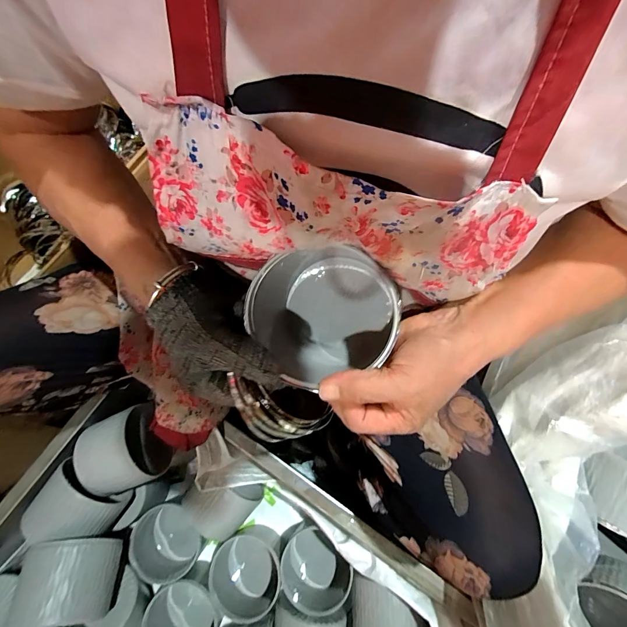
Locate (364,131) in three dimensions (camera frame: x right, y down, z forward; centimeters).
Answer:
(2.3, -8.0, 15.0)

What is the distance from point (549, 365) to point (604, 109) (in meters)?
0.297

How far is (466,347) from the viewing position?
8.86 inches

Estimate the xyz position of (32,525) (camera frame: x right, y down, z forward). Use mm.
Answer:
(-366, 277, 444)

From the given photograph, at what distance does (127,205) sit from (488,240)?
0.271m

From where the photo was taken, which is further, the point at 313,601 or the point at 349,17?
the point at 313,601

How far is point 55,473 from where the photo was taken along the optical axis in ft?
1.556

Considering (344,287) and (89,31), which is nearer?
(89,31)

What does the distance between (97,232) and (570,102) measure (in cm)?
30.5

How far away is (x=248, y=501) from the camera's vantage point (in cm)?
53.6

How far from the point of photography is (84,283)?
1.154 ft

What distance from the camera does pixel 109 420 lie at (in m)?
0.487

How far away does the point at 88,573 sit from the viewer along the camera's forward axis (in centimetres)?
42.0

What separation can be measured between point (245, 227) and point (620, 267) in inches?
10.55

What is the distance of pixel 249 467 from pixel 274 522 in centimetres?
16.4

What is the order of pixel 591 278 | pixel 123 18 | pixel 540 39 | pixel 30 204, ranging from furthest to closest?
pixel 30 204 > pixel 591 278 > pixel 123 18 > pixel 540 39

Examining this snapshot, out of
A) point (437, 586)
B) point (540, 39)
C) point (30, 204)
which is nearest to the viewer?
point (540, 39)

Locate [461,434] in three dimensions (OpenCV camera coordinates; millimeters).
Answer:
(137, 112, 315)

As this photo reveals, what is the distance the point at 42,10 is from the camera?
0.165 meters

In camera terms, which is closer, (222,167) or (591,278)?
(222,167)

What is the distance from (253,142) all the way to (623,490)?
19.70 inches

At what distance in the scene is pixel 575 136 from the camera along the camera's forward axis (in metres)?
0.144

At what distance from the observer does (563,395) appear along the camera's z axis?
0.354 m
